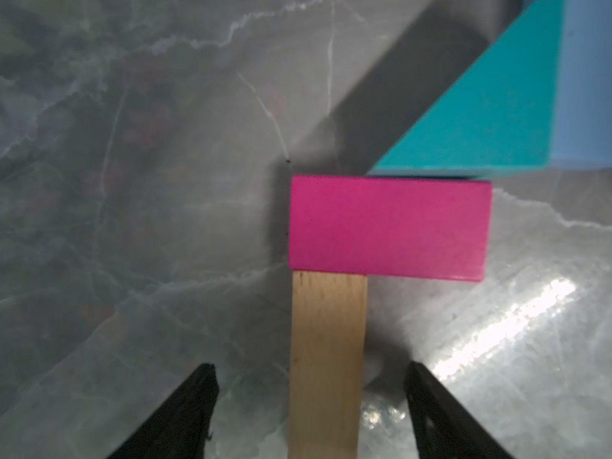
With respect to the gripper, is the teal triangle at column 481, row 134 located on the left or on the right? Answer in a sentence.
=> The side of the gripper that the teal triangle is on is the right.
The teal triangle — depth, in inches? Answer in a sentence.
=> Looking through the camera, the teal triangle is about 2.4 inches away.
Self-check: in my camera frame, up or down to aim at the teal triangle? Answer in a sentence.
=> Aiming the end effector at the teal triangle requires, in the camera image, a move up.
